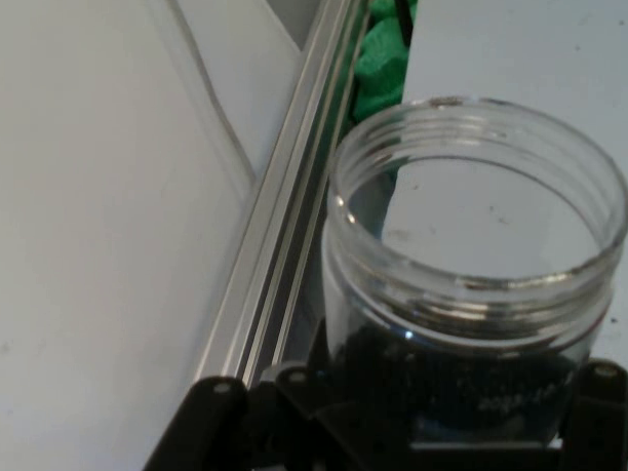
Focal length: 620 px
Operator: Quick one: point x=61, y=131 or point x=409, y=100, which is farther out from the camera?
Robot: Point x=409, y=100.
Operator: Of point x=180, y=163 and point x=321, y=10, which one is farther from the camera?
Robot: Point x=321, y=10.
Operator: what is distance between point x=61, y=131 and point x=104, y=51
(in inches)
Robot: Around 4.1 inches.
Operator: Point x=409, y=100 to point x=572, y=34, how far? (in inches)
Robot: Around 5.8 inches.
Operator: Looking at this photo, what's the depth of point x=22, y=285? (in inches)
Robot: Around 18.0 inches.
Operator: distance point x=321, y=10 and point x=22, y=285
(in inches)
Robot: Around 24.2 inches.
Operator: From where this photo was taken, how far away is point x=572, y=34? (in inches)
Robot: Around 20.4 inches.
